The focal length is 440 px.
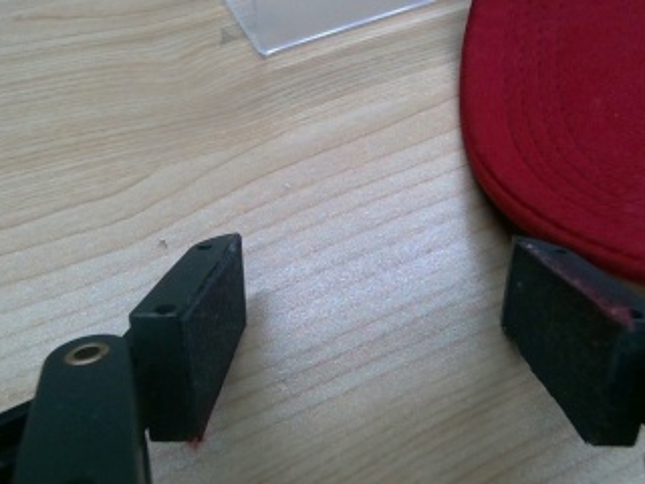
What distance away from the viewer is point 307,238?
0.387ft

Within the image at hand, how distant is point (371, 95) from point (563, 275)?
94mm

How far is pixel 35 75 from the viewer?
0.500ft

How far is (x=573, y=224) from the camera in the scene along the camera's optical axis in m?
0.094

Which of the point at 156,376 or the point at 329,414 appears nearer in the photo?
the point at 156,376

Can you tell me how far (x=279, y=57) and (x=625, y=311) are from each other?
0.134m

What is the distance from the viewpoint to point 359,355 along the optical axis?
10.2 cm

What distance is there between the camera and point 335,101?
5.64 inches

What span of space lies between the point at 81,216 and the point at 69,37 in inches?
3.29

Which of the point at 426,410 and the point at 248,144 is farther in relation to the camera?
the point at 248,144

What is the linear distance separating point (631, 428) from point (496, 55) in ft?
0.380

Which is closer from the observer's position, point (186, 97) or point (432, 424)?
point (432, 424)

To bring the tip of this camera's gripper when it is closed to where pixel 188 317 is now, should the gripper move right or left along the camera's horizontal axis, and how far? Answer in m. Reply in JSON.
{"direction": "left", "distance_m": 0.032}

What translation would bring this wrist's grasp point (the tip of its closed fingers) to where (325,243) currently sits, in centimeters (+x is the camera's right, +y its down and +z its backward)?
(-1.2, -0.6, -0.6)

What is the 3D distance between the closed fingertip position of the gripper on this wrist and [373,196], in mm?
23

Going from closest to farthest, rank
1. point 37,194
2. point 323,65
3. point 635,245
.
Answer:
point 635,245, point 37,194, point 323,65

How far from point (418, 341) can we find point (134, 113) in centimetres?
11.4

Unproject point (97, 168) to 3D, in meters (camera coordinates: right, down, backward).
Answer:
(-0.067, -0.022, -0.132)

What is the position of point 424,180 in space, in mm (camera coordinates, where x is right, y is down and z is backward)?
(30, -18, -127)

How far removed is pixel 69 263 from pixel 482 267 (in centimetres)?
10.9

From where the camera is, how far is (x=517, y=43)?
0.457 feet

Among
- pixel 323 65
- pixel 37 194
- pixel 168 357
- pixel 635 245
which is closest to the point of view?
pixel 168 357

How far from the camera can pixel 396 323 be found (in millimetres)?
106

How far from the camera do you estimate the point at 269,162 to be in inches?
5.18

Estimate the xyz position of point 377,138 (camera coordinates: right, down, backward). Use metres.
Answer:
(0.017, -0.032, -0.135)

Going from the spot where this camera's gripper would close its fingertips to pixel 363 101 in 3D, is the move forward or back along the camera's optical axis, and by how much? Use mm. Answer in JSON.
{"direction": "forward", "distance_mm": 31}

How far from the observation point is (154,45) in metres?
0.160
